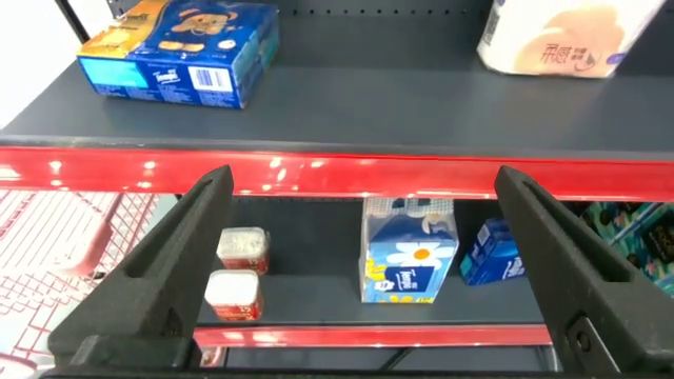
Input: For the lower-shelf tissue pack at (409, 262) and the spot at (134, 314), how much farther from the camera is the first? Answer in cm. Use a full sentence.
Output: Along the optical axis, the lower-shelf tissue pack at (409, 262) is offset behind the spot at (134, 314) by 47 cm.
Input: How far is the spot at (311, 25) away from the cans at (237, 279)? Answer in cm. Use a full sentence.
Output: From the spot at (311, 25) to the cans at (237, 279) it is 43 cm.
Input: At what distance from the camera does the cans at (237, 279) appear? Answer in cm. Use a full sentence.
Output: The range from the camera to the cans at (237, 279) is 60 cm.
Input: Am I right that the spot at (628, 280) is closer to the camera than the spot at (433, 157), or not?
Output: yes
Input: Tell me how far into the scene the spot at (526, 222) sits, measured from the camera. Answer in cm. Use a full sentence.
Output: The spot at (526, 222) appears at a camera distance of 11 cm.
